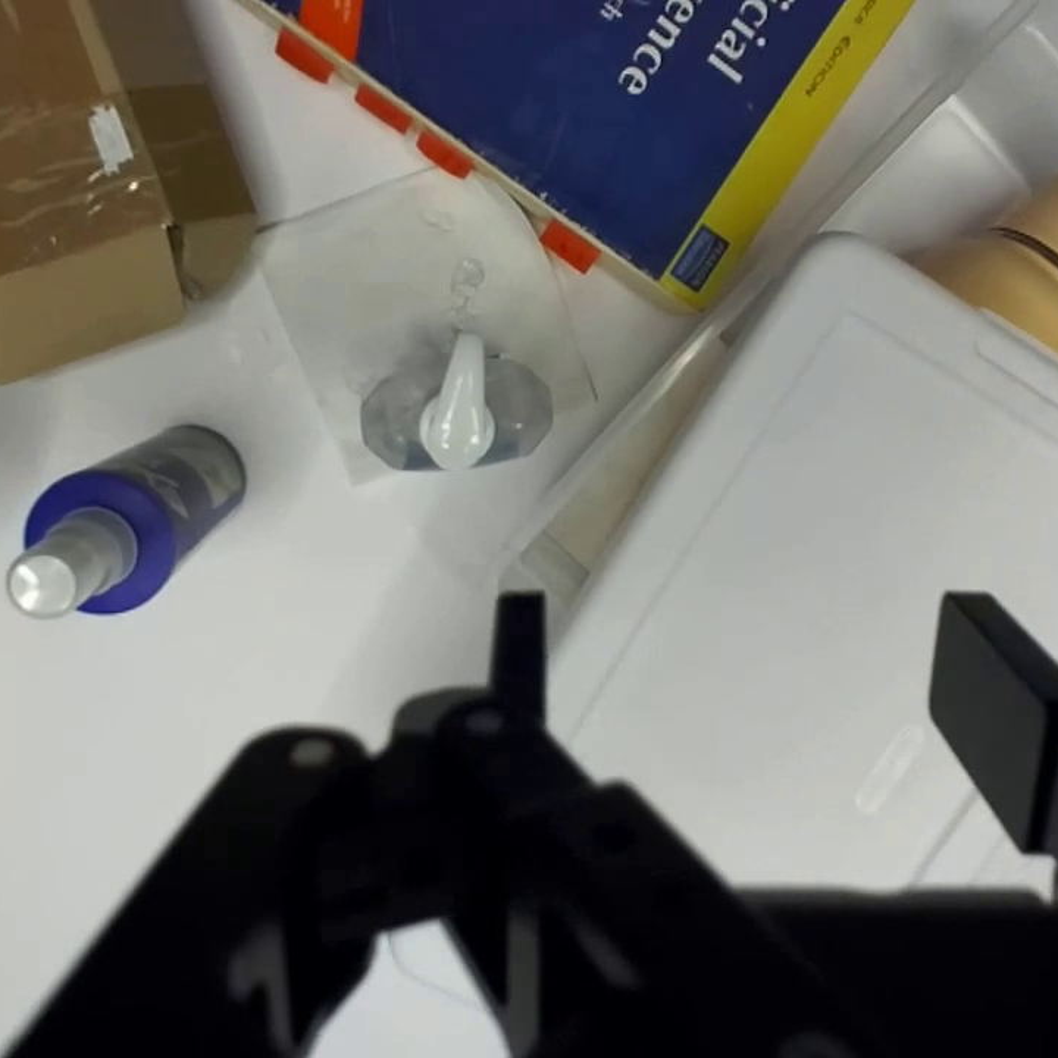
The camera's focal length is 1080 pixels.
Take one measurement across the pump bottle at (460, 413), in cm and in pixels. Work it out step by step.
Physical span ≈ 7.0 cm
Edge pixels: (385, 463), (528, 370)
Span in the image = √((528 − 385)² + (463 − 370)²) = 171 px
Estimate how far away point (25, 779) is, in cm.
53.5
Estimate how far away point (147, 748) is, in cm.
53.8
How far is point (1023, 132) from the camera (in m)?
0.510
